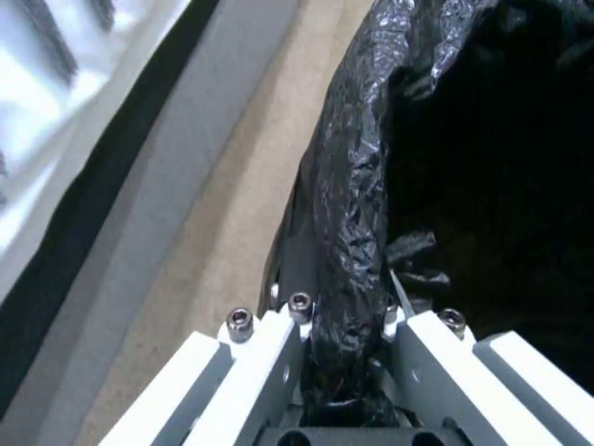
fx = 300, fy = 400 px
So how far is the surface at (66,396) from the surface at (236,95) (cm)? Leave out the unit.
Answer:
48.7
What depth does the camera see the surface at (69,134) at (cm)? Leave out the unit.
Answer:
27.0
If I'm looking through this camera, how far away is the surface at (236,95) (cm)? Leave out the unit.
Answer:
64.1
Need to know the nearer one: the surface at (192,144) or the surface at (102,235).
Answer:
surface at (102,235)
